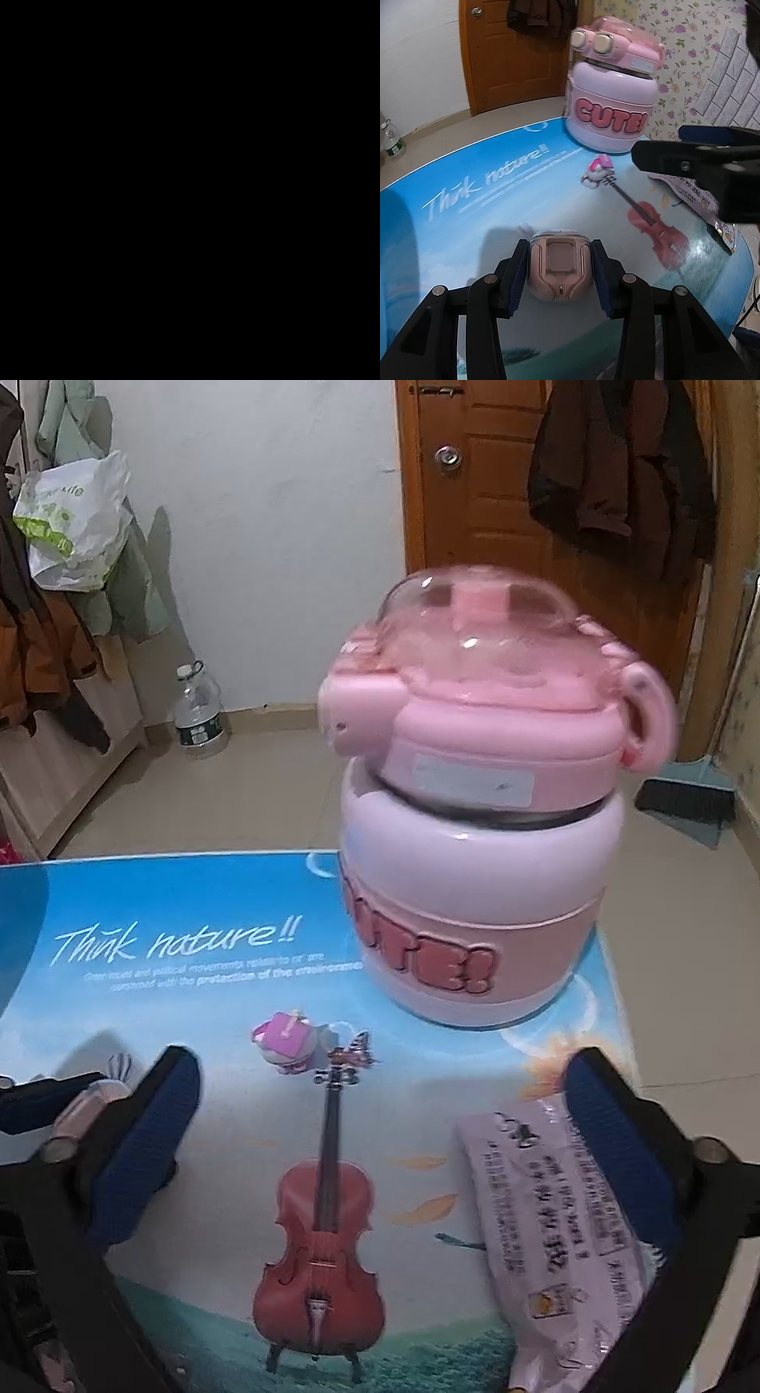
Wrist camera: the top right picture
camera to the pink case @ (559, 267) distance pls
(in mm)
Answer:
94 millimeters
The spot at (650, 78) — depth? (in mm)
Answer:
150 millimeters
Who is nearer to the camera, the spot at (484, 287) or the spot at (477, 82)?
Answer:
the spot at (484, 287)
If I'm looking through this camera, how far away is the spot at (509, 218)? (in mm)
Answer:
142 millimeters
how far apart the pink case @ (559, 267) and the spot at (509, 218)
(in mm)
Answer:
69 millimeters
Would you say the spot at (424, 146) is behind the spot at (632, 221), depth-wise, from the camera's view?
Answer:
yep
